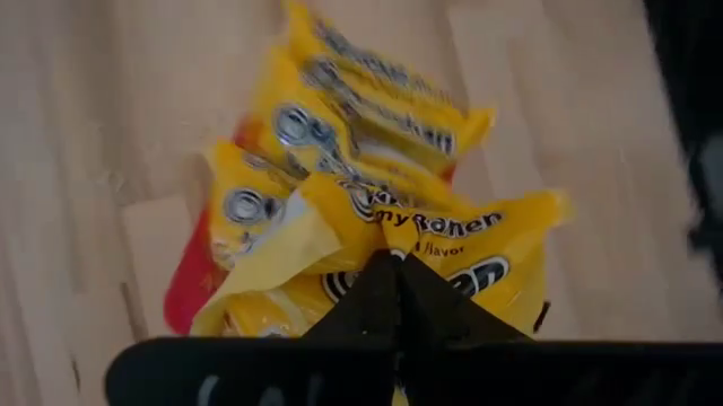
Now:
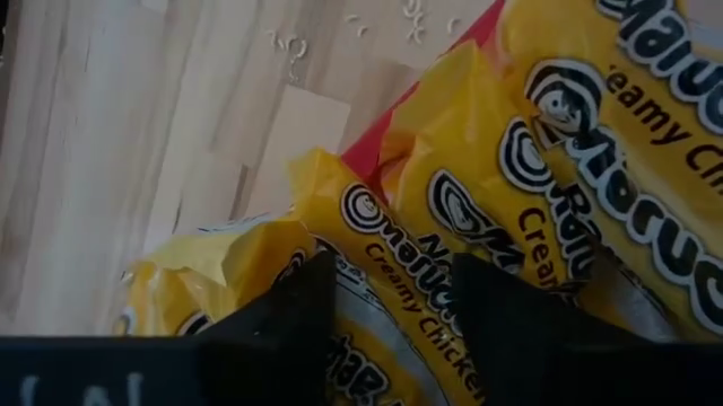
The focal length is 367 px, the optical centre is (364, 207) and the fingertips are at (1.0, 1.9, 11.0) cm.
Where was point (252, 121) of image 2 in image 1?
[108, 246]
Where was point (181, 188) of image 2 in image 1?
[64, 338]
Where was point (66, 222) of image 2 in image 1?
out of view
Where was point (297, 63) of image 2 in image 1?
[123, 188]
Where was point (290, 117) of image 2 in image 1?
[140, 226]
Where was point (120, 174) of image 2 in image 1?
out of view
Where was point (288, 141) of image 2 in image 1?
[148, 242]
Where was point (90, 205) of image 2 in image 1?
out of view
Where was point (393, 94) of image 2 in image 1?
[205, 172]
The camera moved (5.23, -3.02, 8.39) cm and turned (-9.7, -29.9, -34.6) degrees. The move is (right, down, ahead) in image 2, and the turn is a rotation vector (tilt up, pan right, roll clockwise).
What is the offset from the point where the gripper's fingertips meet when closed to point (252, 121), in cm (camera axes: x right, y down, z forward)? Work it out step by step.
In image 1: (108, 246)
Lens distortion: small
With the camera's turn undone = (108, 246) rotated by (9.7, 29.9, 34.6) degrees = (356, 107)
Shift in x = 356 - 252 = 104 px
Pixels from centre = 356 - 364 = -8 px
Depth = (focal length * move right - pixels from centre * move ahead) / shift = (367 * 5.23 - (-8) * 8.39) / 104 = (1919.41 - (-67.12)) / 104 = 1986.53 / 104 = 19.1 cm
Right of the camera = (x - centre x) * depth / focal length = (252 - 364) * 19.1 / 367 = -5.8 cm
Down from the camera = (y - centre y) * depth / focal length = (121 - 207) * 19.1 / 367 = -4.5 cm
From the fingertips = (right, down, depth) - fingertips = (-5.8, -4.5, 19.1) - (1.0, 1.9, 11.0) = (-6.8, -6.4, 8.1) cm
Between the fingers? no
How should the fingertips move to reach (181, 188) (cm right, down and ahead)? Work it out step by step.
In image 1: (64, 338)
Lens distortion: small
With the camera's turn undone = (64, 338) rotated by (9.7, 29.9, 34.6) degrees = (298, 155)
Shift in x = 298 - 181 = 117 px
Pixels from centre = 298 - 364 = -66 px
Depth = (focal length * move right - pixels from centre * move ahead) / shift = (367 * 5.23 - (-66) * 8.39) / 117 = (1919.41 - (-553.74)) / 117 = 2473.15 / 117 = 21.1 cm
Right of the camera = (x - centre x) * depth / focal length = (181 - 364) * 21.1 / 367 = -10.5 cm
Down from the camera = (y - centre y) * depth / focal length = (188 - 207) * 21.1 / 367 = -1.1 cm
From the fingertips = (right, down, depth) - fingertips = (-10.5, -1.1, 21.1) - (1.0, 1.9, 11.0) = (-11.5, -3.0, 10.1) cm
Between the fingers? no
